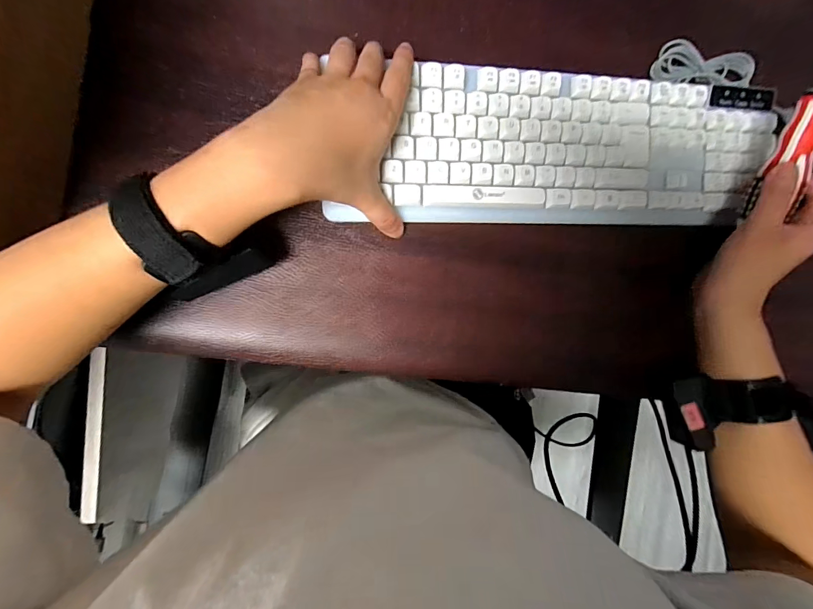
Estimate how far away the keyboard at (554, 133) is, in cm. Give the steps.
Edge pixels: (394, 139), (763, 165)
Actual size ≈ 32.5 cm
Size in the image = √((763 - 394)² + (165 - 139)²) = 370 px
Focal length ≈ 380 px
Depth = focal length × actual size / size in the image = 380 × 32.5 / 370 = 33.4 cm
